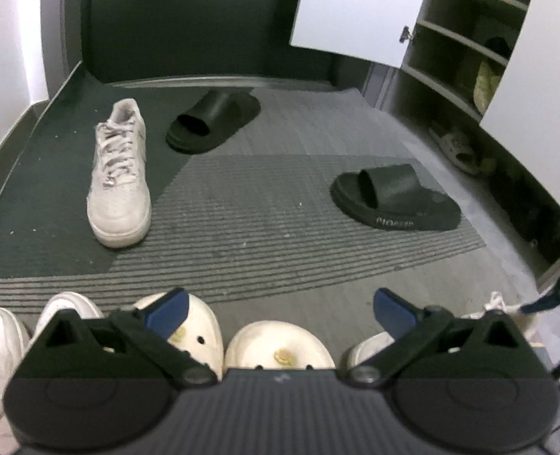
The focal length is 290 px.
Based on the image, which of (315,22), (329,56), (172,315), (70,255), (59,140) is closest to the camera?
(172,315)

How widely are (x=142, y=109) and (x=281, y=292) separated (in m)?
0.56

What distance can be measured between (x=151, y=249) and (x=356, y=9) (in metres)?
0.77

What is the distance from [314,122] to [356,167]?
0.19 m

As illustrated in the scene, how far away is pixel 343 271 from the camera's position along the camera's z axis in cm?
39.4

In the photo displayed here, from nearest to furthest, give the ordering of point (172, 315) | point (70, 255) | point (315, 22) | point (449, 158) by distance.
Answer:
point (172, 315) < point (70, 255) < point (315, 22) < point (449, 158)

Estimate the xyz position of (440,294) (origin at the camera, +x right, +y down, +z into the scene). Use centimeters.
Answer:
(25.1, 10.6, 39.3)

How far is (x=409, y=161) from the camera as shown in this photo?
2.145 ft

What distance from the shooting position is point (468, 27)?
65.7cm

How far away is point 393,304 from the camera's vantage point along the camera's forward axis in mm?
113

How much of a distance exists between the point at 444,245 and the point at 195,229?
43.3 centimetres

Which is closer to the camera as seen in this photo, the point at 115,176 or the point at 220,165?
the point at 115,176

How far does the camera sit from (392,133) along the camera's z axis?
0.75 metres

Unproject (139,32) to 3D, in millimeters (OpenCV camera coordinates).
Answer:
(-432, -588, 644)

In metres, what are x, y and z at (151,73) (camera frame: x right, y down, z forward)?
(-0.413, -0.492, 0.757)

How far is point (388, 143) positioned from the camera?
2.277ft

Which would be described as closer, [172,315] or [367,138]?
[172,315]

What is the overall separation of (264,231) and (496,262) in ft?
1.57

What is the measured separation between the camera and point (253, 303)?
13.37 inches

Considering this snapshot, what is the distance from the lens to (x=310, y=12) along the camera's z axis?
59.4 cm

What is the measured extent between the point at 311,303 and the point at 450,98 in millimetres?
677

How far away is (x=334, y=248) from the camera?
0.42 meters

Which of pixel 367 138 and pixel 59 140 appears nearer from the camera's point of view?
pixel 59 140
